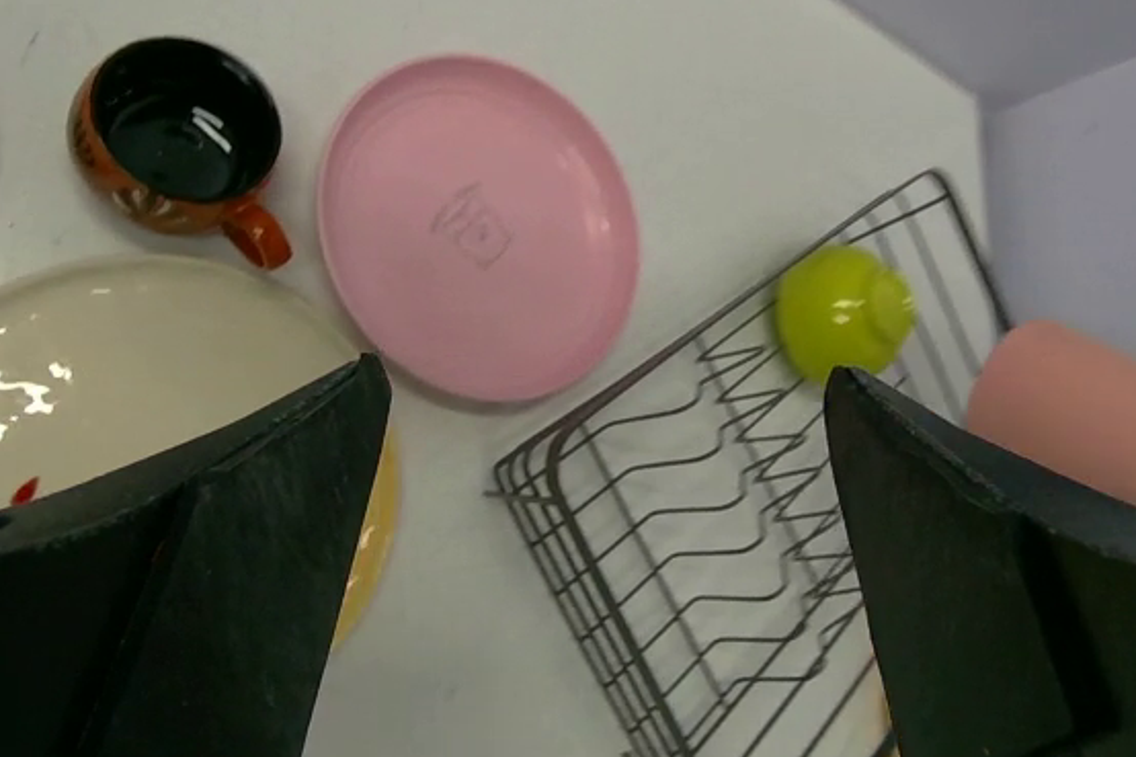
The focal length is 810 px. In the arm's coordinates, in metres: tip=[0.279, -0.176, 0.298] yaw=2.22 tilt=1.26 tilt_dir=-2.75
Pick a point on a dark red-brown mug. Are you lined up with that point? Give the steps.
Dark red-brown mug: at (181, 136)
Where the gripper would land if lowered straight down: (227, 458)
Gap right in the image ≈ -0.046 m
Gap up in the image ≈ 0.140 m
Image right, in the arm's axes = (cos(yaw), sin(yaw)) = (cos(2.22), sin(2.22)) = (-0.605, 0.797)
Image up, in the arm's axes = (-sin(yaw), cos(yaw)) = (-0.797, -0.605)
Move = gap right × image right + gap up × image up = -0.046 × (-0.605, 0.797) + 0.140 × (-0.797, -0.605) = (-0.084, -0.121) m
Target = tip + move = (0.279, -0.176) + (-0.084, -0.121) = (0.195, -0.297) m
Length of the move = √((-0.084)² + (-0.121)²) = 0.147 m
Lined up (within 0.02 m)? 0.147 ≥ 0.02, so no
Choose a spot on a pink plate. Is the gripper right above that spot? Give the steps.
Pink plate: at (476, 228)
Where the gripper would land if lowered straight down: (227, 458)
Gap right in the image ≈ 0.112 m
Gap up in the image ≈ 0.138 m
Image right, in the arm's axes = (cos(yaw), sin(yaw)) = (cos(2.22), sin(2.22)) = (-0.605, 0.797)
Image up, in the arm's axes = (-sin(yaw), cos(yaw)) = (-0.797, -0.605)
Move = gap right × image right + gap up × image up = 0.112 × (-0.605, 0.797) + 0.138 × (-0.797, -0.605) = (-0.178, 0.006) m
Target = tip + move = (0.279, -0.176) + (-0.178, 0.006) = (0.101, -0.170) m
Length of the move = √((-0.178)² + 0.006²) = 0.178 m
Lined up (within 0.02 m)? 0.178 ≥ 0.02, so no
